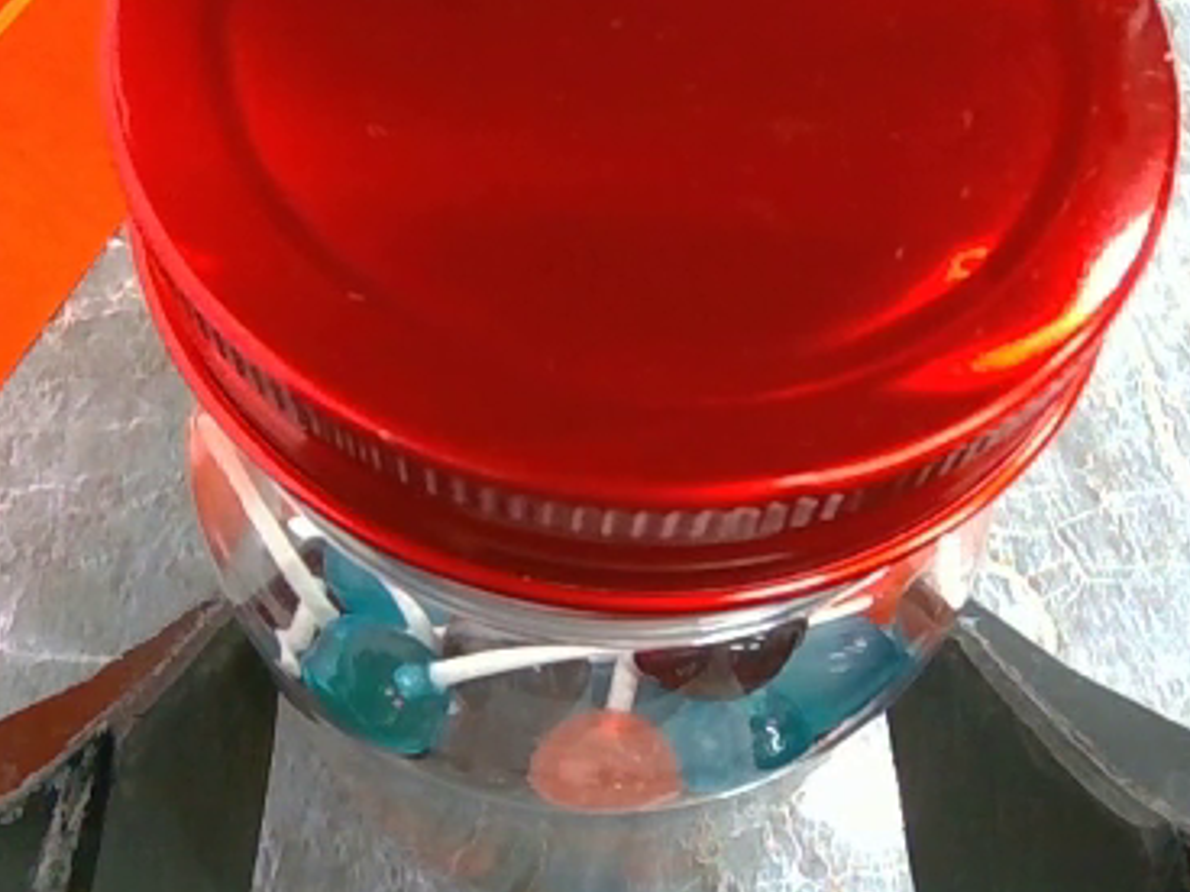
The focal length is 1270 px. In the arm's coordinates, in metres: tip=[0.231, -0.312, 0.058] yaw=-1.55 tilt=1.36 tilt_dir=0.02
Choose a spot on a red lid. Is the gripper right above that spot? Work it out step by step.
Red lid: pixel (645, 88)
Where the gripper would land: (590, 605)
Gap right in the image ≈ 0.002 m
Gap up in the image ≈ -0.003 m
Image right, in the arm's axes = (cos(yaw), sin(yaw)) = (cos(-1.55), sin(-1.55)) = (0.021, -1.000)
Image up, in the arm's axes = (-sin(yaw), cos(yaw)) = (1.000, 0.021)
Move = gap right × image right + gap up × image up = 0.002 × (0.021, -1.000) + (-0.003) × (1.000, 0.021) = (-0.003, -0.002) m
Goal = tip + move = (0.231, -0.312) + (-0.003, -0.002) = (0.228, -0.314) m
Distance to move = √((-0.003)² + (-0.002)²) = 0.004 m
Lined up (within 0.02 m)? 0.004 < 0.02, so yes
